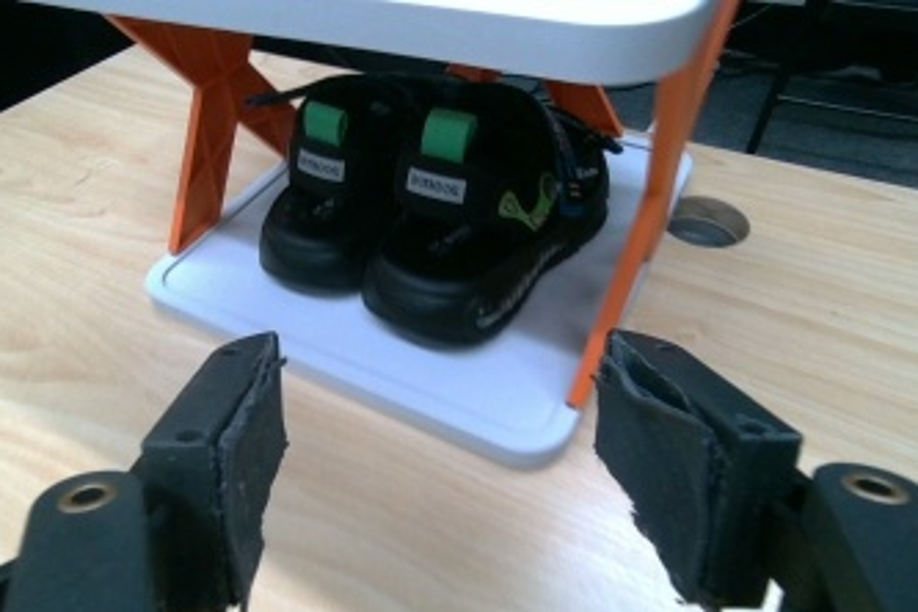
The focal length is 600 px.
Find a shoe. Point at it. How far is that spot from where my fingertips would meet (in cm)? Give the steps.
Where the fingertips would meet: at (440, 365), depth ~ 11.2 cm
Shoe: at (503, 183), depth ~ 24.2 cm
Ahead = object depth - fingertip depth = 24.2 - 11.2 = 13.0 cm
Right of the fingertips ~ 3.6 cm
Down from the fingertips ~ -6.6 cm
Total distance = sqrt(ahead**2 + right**2 + down**2) = sqrt(13.0**2 + 3.6**2 + (-6.6)**2) = 15.0 cm
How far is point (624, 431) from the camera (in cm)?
9.0
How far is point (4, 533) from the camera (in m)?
0.244
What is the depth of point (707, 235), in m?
0.339
